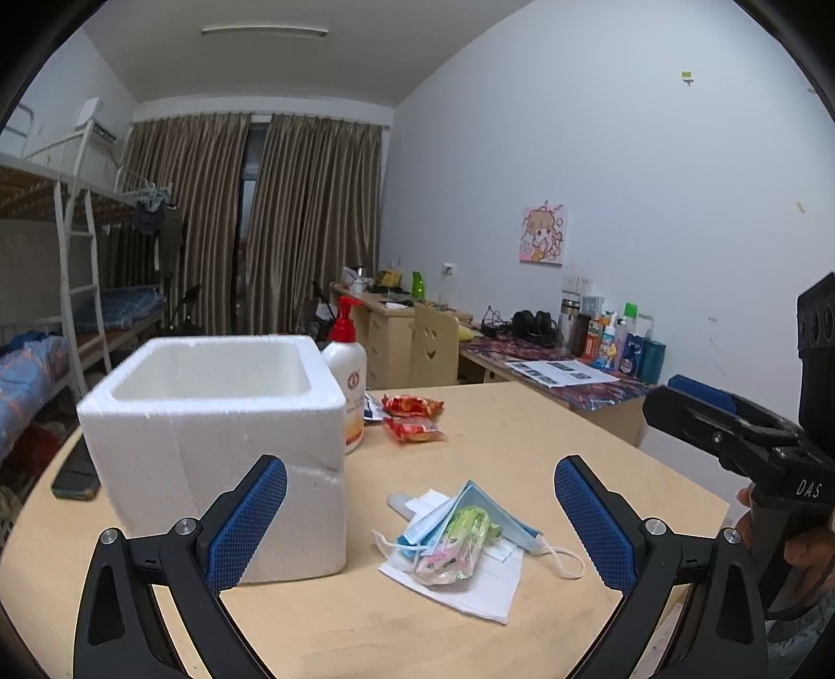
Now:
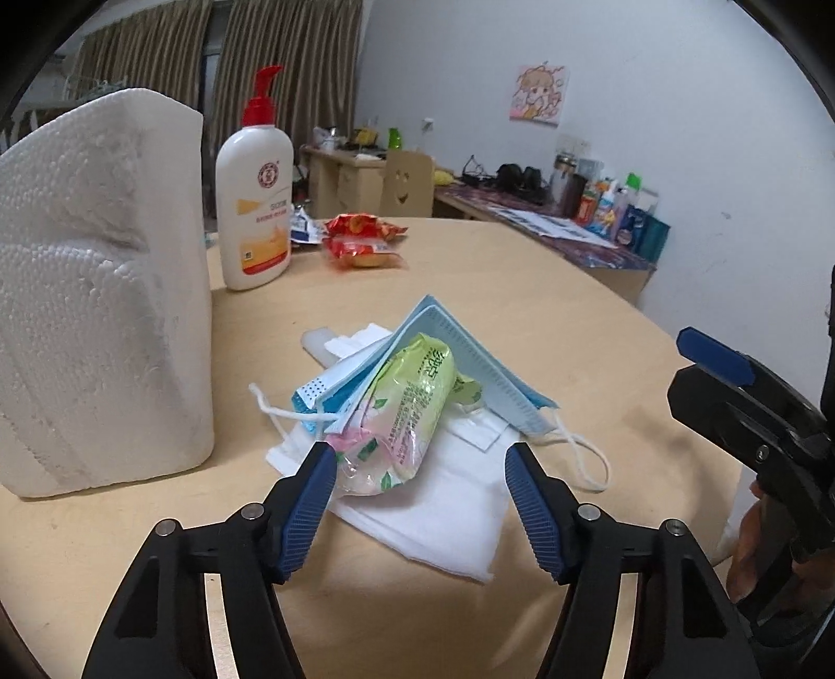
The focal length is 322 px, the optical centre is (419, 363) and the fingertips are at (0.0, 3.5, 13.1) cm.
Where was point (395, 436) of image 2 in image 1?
[460, 556]
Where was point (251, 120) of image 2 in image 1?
[339, 337]
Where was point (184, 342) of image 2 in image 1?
[345, 510]
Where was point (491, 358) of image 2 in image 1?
[506, 513]
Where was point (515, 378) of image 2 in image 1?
[519, 522]
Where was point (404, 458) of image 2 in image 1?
[466, 566]
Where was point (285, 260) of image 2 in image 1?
[361, 436]
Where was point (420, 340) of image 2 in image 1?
[472, 509]
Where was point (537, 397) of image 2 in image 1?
[532, 530]
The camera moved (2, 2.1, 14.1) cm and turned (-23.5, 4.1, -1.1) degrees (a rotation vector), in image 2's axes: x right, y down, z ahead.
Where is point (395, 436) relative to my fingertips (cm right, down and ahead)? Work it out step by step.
Same point in image 1: (460, 556)
Lens distortion: too large to triangulate
Depth by eye: about 11.8 cm
Right of the camera = (x - centre x) * depth / focal length = (395 - 419) * 11.8 / 322 = -0.9 cm
Down from the camera = (y - centre y) * depth / focal length = (436 - 363) * 11.8 / 322 = 2.7 cm
From the fingertips = (right, down, depth) - fingertips = (-0.9, 2.7, 11.8) - (0.0, 3.5, 13.1) = (-0.9, -0.8, -1.3) cm
Between the fingers? maybe
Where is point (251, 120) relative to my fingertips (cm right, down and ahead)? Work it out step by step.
Same point in image 1: (339, 337)
Lens distortion: too large to triangulate
Depth by eye: about 17.4 cm
Right of the camera: about -13.3 cm
Down from the camera: about -19.2 cm
From the fingertips = (right, down, depth) - fingertips = (-13.3, -19.2, 17.4) - (0.0, 3.5, 13.1) = (-13.3, -22.7, 4.3) cm
Between the fingers? no
